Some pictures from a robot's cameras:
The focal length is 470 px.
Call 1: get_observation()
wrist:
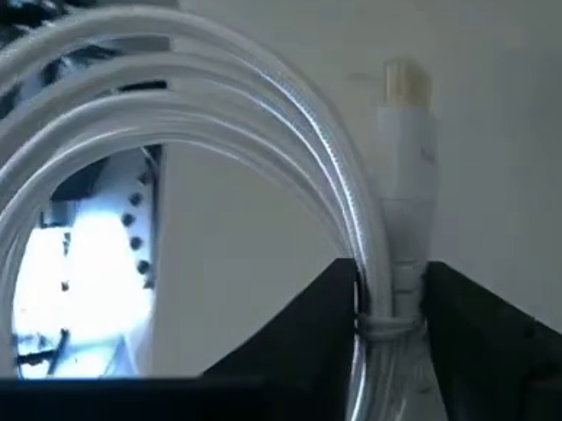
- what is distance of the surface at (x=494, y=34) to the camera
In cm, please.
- 14.1 cm
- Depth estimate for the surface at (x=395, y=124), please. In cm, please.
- 10.8 cm
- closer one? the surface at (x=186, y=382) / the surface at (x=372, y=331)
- The surface at (x=186, y=382)
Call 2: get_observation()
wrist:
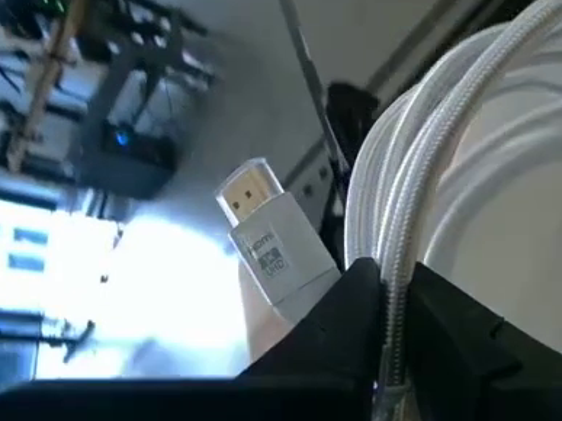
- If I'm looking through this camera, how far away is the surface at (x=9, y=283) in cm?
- 354.7 cm
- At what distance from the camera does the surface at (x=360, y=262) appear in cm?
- 10.4 cm
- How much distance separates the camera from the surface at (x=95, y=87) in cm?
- 289.7 cm
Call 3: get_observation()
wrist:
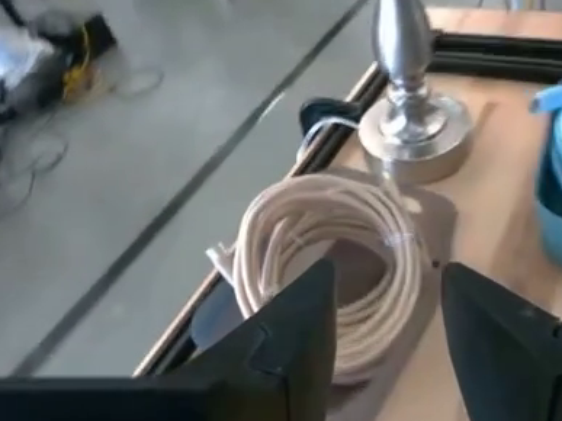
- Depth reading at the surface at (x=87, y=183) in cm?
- 227.9 cm
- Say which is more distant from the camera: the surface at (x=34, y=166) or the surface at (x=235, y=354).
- The surface at (x=34, y=166)
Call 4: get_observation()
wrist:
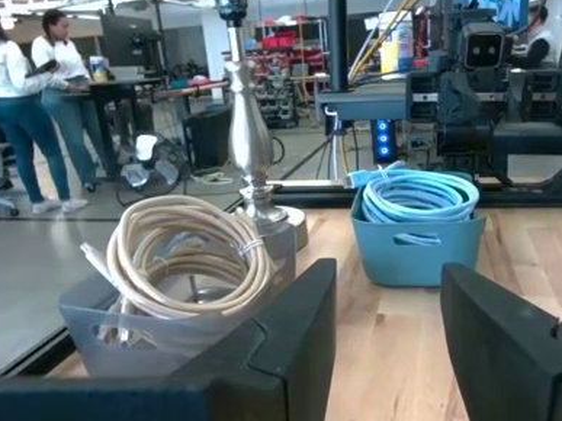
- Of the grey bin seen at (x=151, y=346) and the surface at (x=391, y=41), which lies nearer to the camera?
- The grey bin seen at (x=151, y=346)
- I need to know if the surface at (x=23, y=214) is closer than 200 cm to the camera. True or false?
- False
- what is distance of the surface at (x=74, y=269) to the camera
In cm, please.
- 253.7 cm
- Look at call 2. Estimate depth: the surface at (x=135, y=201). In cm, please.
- 344.2 cm
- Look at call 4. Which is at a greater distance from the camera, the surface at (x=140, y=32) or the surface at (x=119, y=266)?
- The surface at (x=140, y=32)
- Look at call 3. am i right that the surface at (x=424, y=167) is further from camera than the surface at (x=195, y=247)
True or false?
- False
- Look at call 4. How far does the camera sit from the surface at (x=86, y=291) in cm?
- 42.7 cm
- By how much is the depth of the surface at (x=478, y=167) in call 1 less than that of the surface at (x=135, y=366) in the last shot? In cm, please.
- 26.7 cm
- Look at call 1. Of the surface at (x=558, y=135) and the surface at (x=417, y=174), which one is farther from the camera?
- The surface at (x=558, y=135)
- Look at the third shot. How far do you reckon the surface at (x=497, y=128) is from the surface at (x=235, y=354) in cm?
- 53.1 cm
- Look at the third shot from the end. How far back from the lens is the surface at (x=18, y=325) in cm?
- 348.0 cm
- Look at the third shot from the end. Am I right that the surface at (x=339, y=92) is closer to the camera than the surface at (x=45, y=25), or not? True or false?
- True
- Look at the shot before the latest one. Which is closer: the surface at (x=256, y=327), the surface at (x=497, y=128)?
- The surface at (x=256, y=327)
